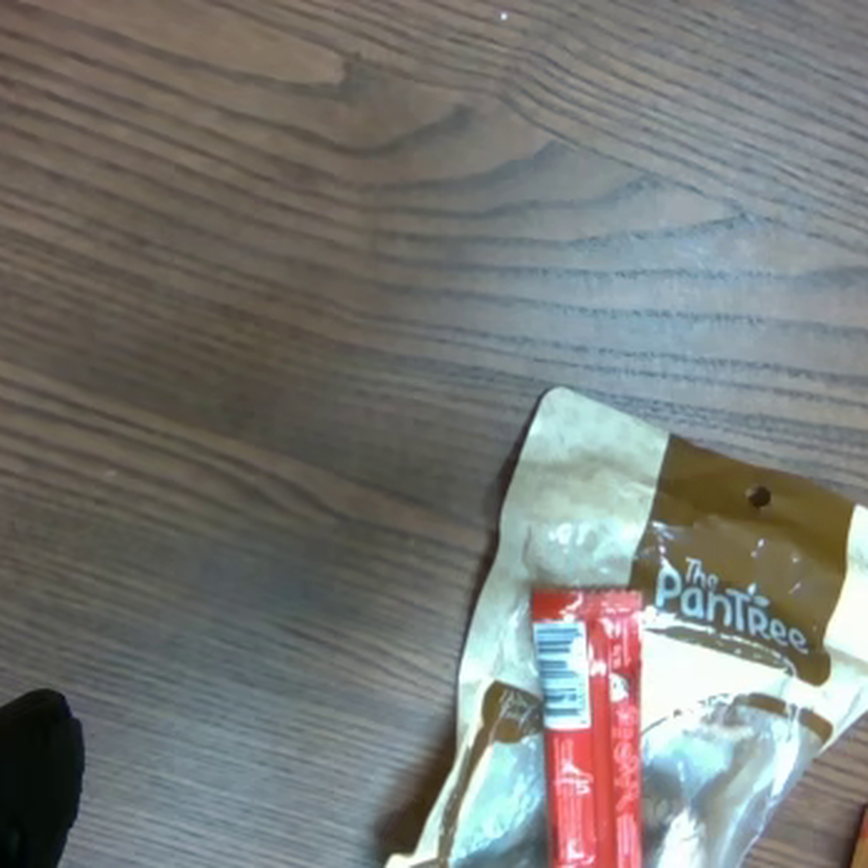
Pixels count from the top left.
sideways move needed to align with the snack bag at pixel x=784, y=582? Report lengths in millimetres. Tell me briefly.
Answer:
92 mm to the right, roughly.
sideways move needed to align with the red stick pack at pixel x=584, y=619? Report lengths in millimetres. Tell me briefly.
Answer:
27 mm to the right, roughly.
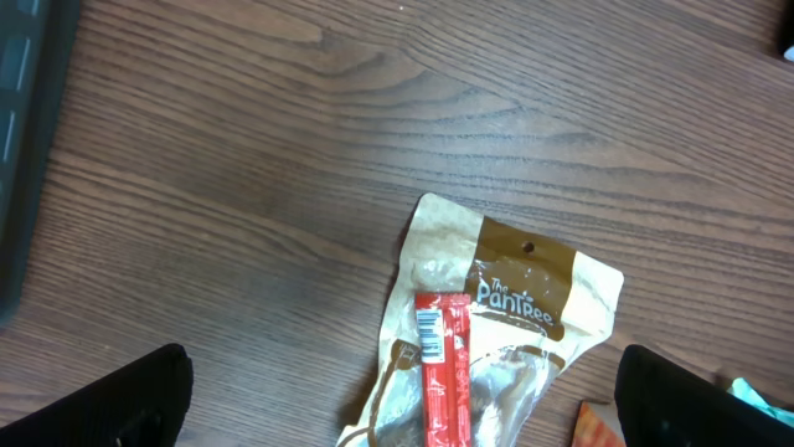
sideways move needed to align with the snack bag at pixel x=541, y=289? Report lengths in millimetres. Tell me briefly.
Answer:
92 mm to the right, roughly.
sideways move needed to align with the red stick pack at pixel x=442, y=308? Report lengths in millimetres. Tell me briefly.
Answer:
27 mm to the right, roughly.
